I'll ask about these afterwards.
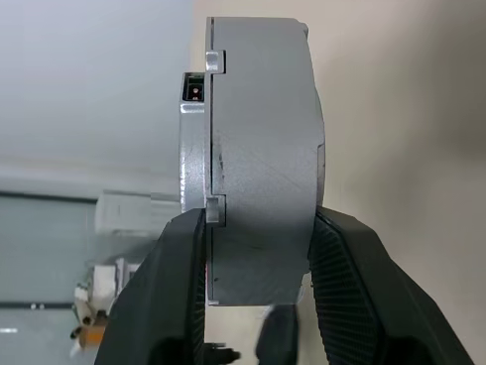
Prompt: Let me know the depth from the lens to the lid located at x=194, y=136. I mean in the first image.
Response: 9.9 cm

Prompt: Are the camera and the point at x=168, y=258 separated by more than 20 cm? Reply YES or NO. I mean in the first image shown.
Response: NO

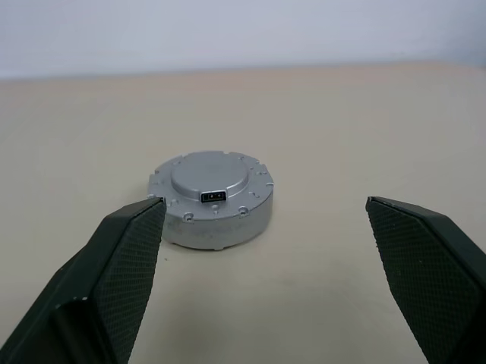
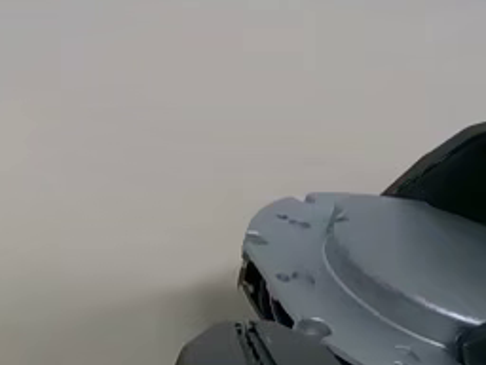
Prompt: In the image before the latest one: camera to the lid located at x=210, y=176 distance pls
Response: 19.0 cm

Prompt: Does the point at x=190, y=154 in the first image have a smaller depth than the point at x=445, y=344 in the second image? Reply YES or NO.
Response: NO

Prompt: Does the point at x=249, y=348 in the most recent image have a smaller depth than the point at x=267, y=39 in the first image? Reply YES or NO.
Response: YES

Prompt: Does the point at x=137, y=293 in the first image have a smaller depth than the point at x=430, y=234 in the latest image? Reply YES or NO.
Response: YES

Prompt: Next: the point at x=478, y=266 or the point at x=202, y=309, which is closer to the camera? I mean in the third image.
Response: The point at x=478, y=266

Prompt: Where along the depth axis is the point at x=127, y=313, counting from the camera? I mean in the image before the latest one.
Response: 6.8 cm

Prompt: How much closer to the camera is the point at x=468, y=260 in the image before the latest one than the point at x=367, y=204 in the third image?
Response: 12.8 cm

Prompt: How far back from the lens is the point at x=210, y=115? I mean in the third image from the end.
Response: 9.3 cm

